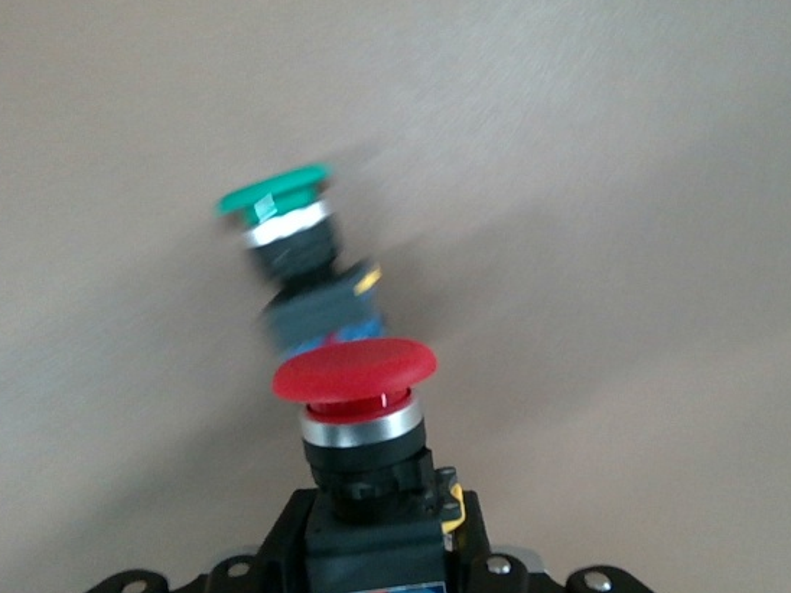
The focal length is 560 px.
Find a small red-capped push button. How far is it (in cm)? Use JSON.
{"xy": [357, 381], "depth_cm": 13.0}
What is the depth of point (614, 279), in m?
0.212
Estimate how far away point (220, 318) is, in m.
0.207
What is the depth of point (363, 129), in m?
0.196
